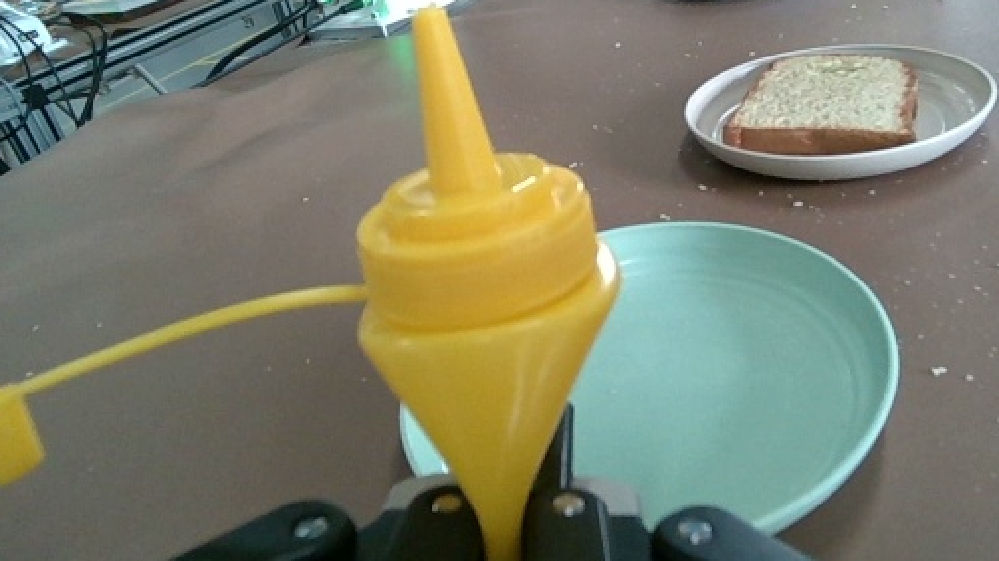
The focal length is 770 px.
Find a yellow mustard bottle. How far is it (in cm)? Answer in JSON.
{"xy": [490, 274], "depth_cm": 11.8}
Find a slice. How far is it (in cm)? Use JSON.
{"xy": [811, 102], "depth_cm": 50.9}
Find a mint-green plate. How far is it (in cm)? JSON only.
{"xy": [738, 383], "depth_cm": 31.7}
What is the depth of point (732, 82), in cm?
58.4
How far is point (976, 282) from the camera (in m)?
0.352
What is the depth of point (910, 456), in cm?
27.3
